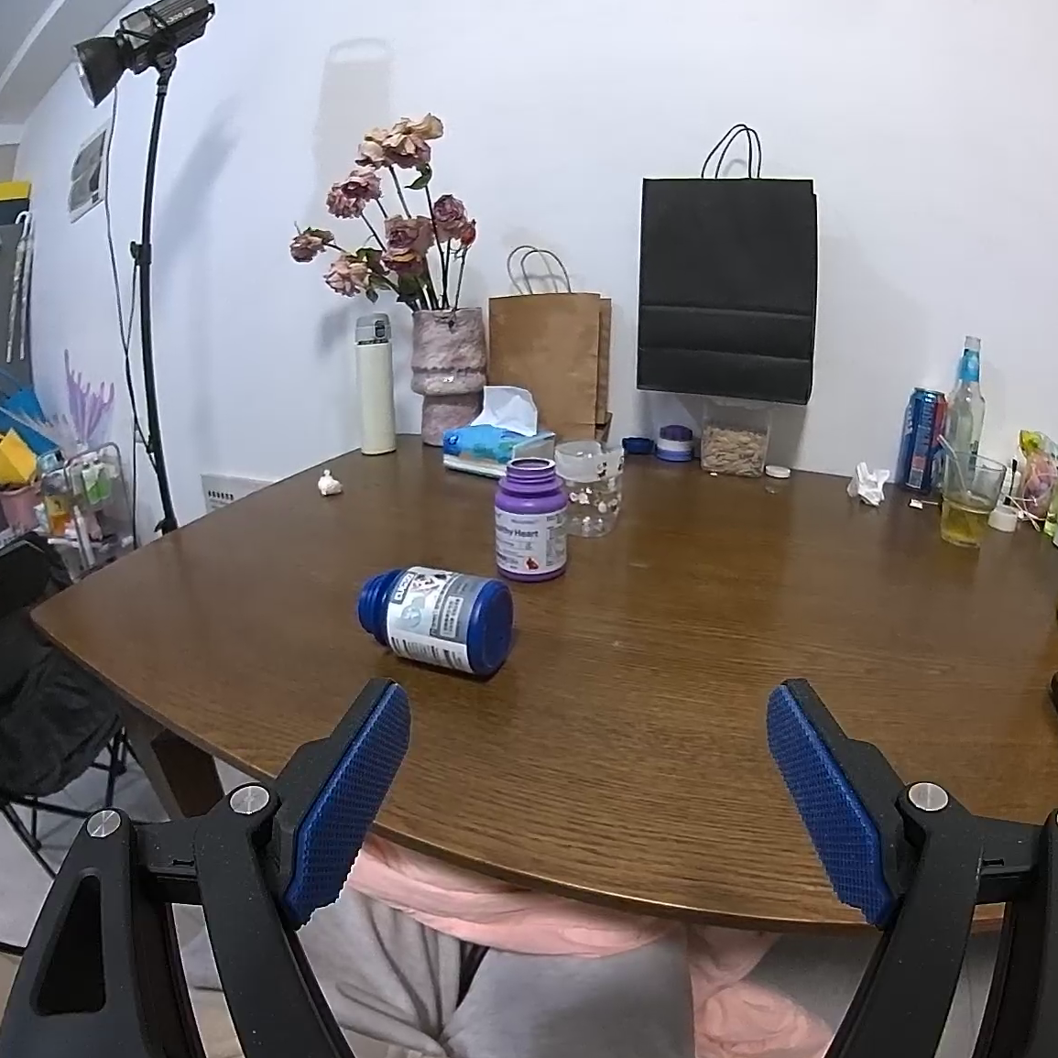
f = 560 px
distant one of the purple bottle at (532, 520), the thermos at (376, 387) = thermos
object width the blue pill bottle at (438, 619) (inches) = 2.5
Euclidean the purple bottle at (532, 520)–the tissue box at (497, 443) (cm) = 31.9
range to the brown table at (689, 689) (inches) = 13.9
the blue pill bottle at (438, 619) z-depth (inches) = 13.1
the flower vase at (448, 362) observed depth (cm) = 87.6
